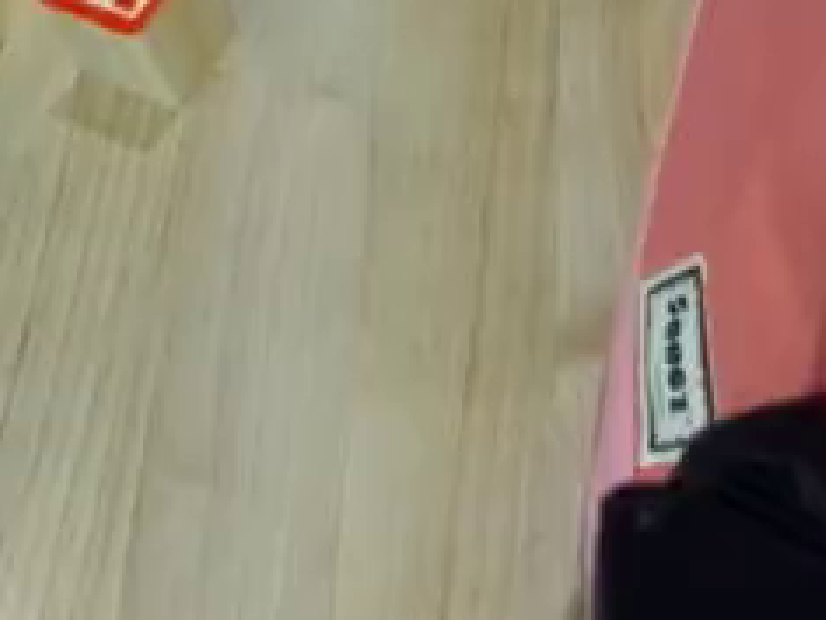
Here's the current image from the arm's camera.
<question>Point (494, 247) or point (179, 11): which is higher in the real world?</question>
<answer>Point (179, 11).</answer>
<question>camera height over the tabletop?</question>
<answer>10.4 in.</answer>
